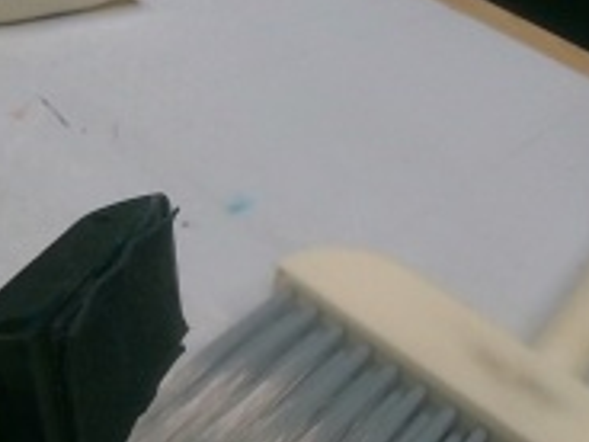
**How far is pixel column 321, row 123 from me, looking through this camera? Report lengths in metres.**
approx. 0.318 meters

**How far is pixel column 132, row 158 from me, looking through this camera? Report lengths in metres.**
approx. 0.272 meters

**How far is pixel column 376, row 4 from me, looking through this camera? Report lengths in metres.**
approx. 0.441 meters

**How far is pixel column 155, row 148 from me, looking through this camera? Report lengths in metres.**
approx. 0.280 meters

